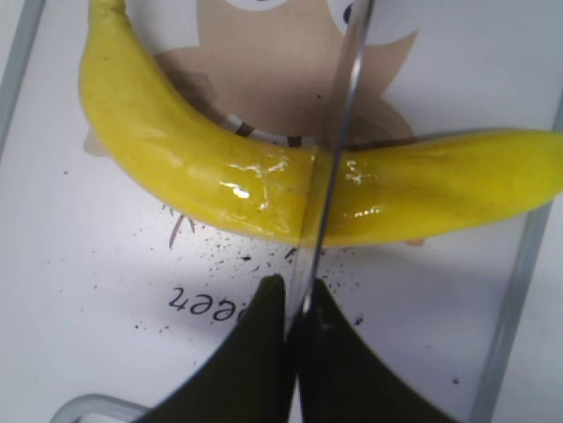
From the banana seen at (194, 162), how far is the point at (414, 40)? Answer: 3.6 in
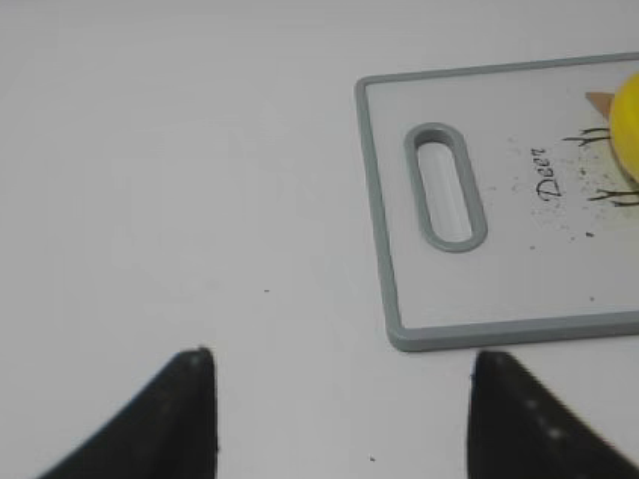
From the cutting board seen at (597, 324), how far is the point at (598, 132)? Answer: 6.0 in
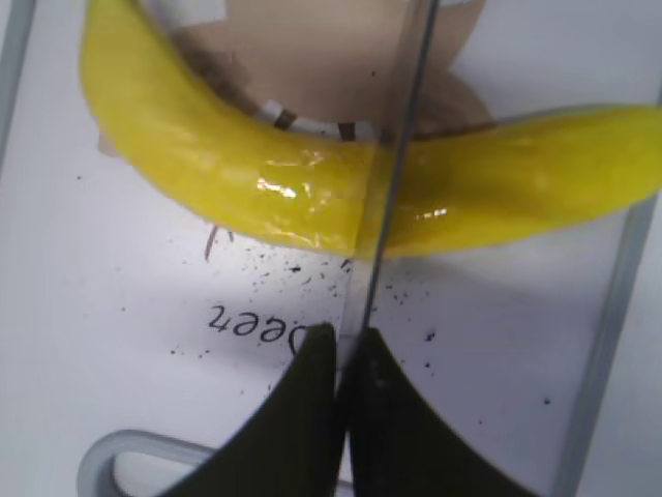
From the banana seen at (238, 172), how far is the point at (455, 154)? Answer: 2.3 in
